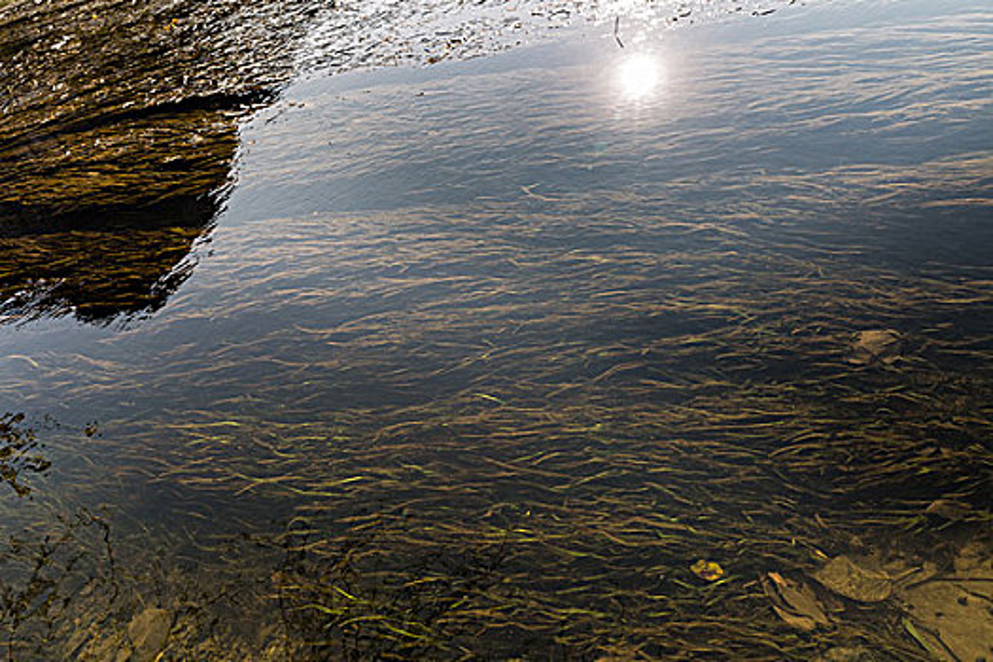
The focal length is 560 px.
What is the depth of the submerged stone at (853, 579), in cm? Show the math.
Opposite edges: (821, 567), (890, 595)
Real size ≈ 18.5 cm
Apparent size = √((890 - 821)² + (595 - 567)²) = 74 px
Depth = focal length × real size / apparent size = 560 × 18.5 / 74 = 140.0 cm
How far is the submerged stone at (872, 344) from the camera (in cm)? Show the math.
Opposite edges: (851, 346), (898, 346)
Real size ≈ 16.6 cm
Apparent size = 898 - 851 = 47 px
Depth = focal length × real size / apparent size = 560 × 16.6 / 47 = 197.8 cm
